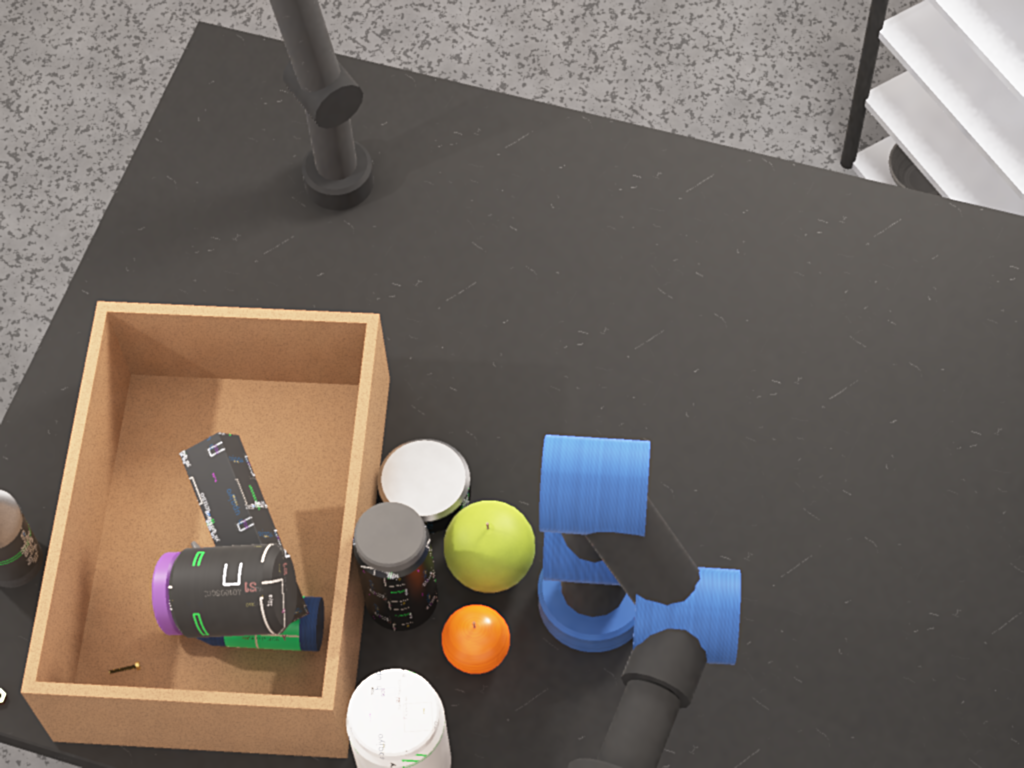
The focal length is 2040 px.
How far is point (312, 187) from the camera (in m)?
2.037
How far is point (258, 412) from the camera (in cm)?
194.5
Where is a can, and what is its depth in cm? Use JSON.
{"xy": [426, 481], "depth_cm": 186.9}
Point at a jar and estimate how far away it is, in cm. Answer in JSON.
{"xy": [397, 723], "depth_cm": 165.7}
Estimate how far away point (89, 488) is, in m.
1.836
